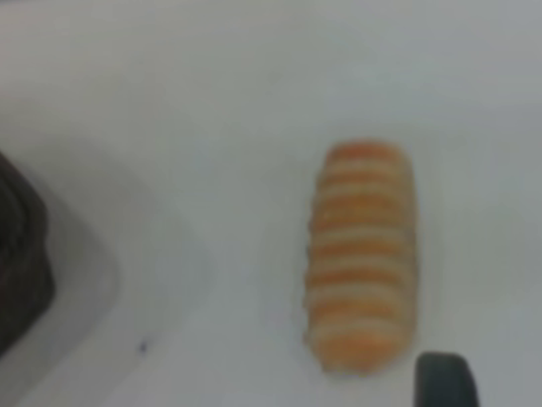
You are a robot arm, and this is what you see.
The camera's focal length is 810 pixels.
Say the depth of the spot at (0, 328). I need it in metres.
0.488

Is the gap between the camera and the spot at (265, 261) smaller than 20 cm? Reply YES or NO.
NO

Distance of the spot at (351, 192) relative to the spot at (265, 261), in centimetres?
7.7

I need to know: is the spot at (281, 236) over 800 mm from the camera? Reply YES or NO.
NO

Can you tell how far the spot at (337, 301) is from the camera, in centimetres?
43.8

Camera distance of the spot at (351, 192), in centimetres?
46.9

